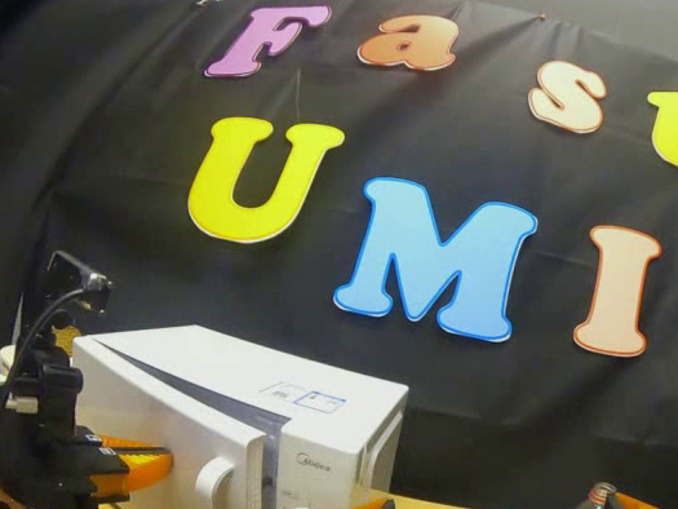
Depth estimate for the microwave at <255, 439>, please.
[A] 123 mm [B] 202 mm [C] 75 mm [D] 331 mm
D

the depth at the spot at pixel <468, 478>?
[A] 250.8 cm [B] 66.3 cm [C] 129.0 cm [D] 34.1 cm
B

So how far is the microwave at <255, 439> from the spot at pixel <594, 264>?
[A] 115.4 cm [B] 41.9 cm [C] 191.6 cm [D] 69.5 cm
D

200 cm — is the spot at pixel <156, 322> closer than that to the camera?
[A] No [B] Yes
B

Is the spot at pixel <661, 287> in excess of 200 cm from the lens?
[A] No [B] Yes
A

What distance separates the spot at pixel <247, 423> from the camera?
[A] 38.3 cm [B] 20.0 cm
A

